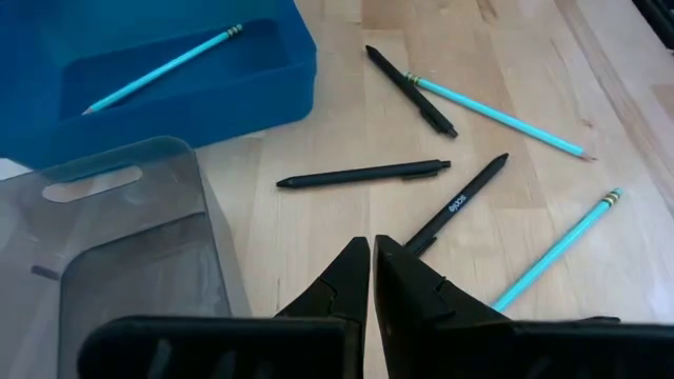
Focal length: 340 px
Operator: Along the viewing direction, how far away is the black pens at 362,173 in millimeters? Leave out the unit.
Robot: 282
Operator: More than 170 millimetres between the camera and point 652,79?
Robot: Yes
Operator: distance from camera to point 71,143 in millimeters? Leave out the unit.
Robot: 254
